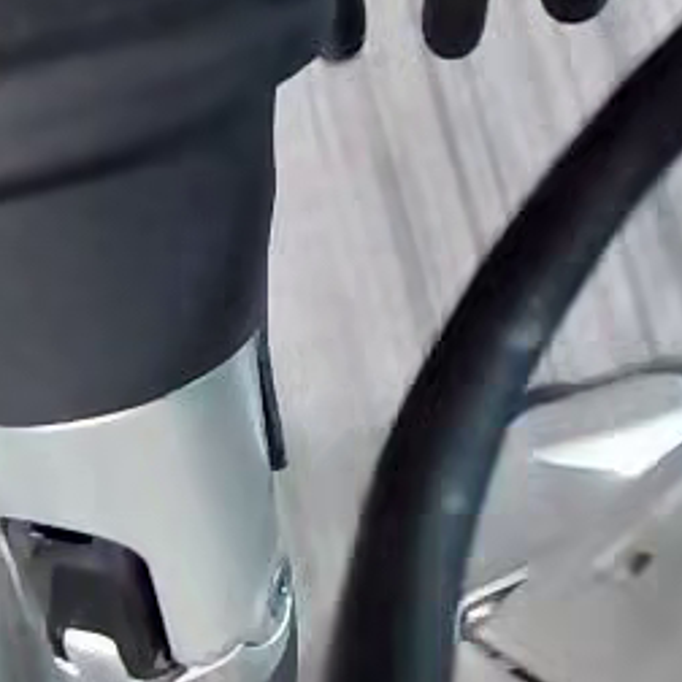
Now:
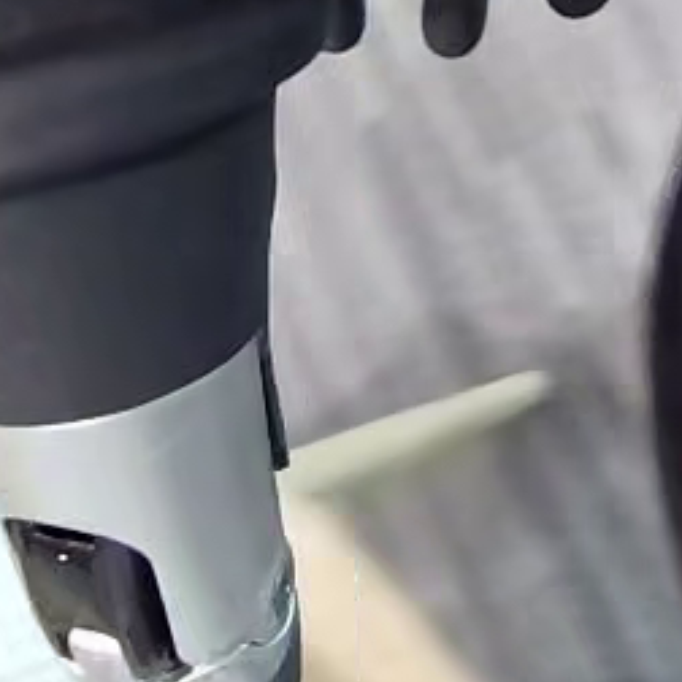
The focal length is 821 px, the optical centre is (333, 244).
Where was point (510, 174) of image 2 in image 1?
hidden
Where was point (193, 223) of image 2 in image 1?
on the gripper
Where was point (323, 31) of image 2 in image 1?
on the gripper
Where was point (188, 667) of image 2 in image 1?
on the gripper
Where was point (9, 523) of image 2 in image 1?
on the gripper
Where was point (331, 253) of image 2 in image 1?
out of view
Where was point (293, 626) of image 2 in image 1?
on the gripper
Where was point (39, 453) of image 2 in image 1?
on the gripper
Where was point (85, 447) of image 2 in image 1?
on the gripper
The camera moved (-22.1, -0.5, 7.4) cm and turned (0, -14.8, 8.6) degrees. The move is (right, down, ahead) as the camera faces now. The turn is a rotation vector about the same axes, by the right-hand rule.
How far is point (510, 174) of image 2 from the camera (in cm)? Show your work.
In image 1: hidden, so can't triangulate
Depth by eye ~ 64.5 cm
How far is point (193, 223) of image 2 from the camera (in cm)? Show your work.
In image 1: it moves with the camera, so can't triangulate
Depth by eye ~ 6.2 cm
